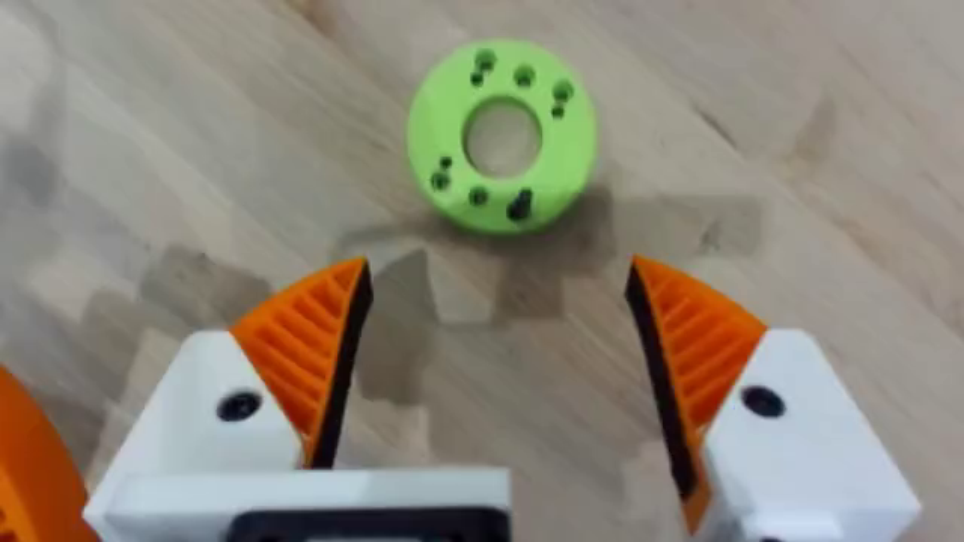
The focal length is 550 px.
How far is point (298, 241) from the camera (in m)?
0.281
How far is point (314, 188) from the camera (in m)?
0.280
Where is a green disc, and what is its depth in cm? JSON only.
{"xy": [497, 70], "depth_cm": 25.5}
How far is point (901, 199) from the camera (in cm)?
27.3
